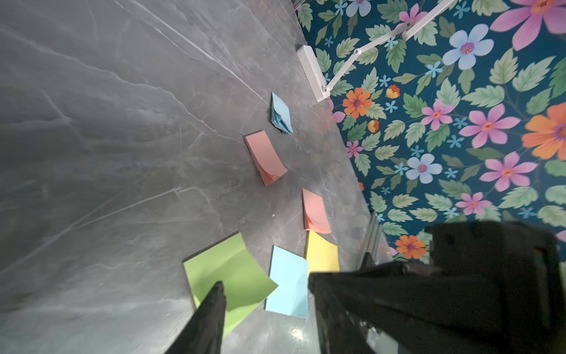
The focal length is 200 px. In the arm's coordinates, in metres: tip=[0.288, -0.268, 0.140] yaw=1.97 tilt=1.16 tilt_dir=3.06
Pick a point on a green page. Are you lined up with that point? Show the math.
Green page: at (227, 263)
Where the gripper would land if lowered vertically: (167, 290)
Gap right in the image: about 0.059 m
Gap up in the image: about 0.025 m
Image right, in the arm's axes = (cos(yaw), sin(yaw)) = (cos(1.97), sin(1.97)) = (-0.389, 0.921)
Image up, in the arm's axes = (-sin(yaw), cos(yaw)) = (-0.921, -0.389)
Move = gap right * image right + gap up * image up = 0.059 * (-0.389, 0.921) + 0.025 * (-0.921, -0.389) = (-0.046, 0.045) m
Goal = tip + move = (0.288, -0.268) + (-0.046, 0.045) = (0.242, -0.223) m
Length of the move = sqrt((-0.046)^2 + 0.045^2) = 0.064 m
Lined up (within 0.02 m)? 0.064 >= 0.02, so no
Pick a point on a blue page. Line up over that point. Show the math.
Blue page: at (287, 300)
Where the gripper would land if lowered vertically: (167, 290)
Gap right in the image: about 0.168 m
Gap up in the image: about -0.012 m
Image right, in the arm's axes = (cos(yaw), sin(yaw)) = (cos(1.97), sin(1.97)) = (-0.389, 0.921)
Image up, in the arm's axes = (-sin(yaw), cos(yaw)) = (-0.921, -0.389)
Move = gap right * image right + gap up * image up = 0.168 * (-0.389, 0.921) + (-0.012) * (-0.921, -0.389) = (-0.054, 0.159) m
Goal = tip + move = (0.288, -0.268) + (-0.054, 0.159) = (0.234, -0.109) m
Length of the move = sqrt((-0.054)^2 + 0.159^2) = 0.168 m
Lined up already (within 0.02 m)? 0.168 >= 0.02, so no
